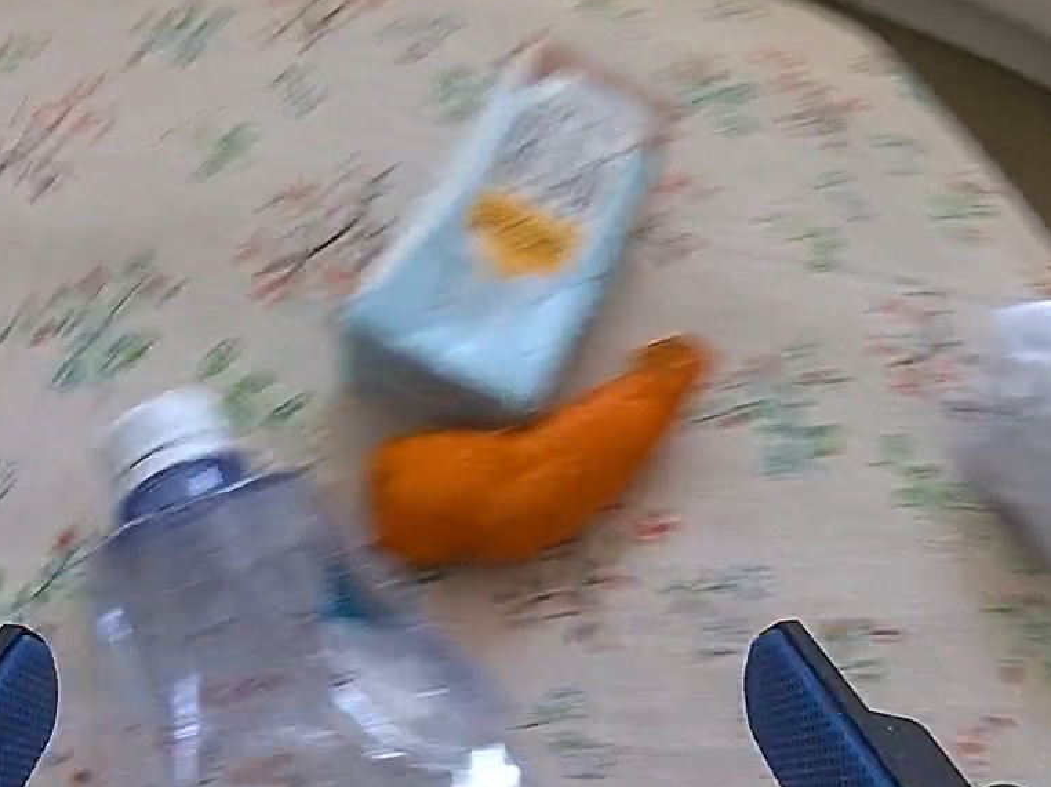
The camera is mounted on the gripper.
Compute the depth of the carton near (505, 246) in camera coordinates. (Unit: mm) approx. 210 mm
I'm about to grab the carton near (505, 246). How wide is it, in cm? approx. 5.2 cm
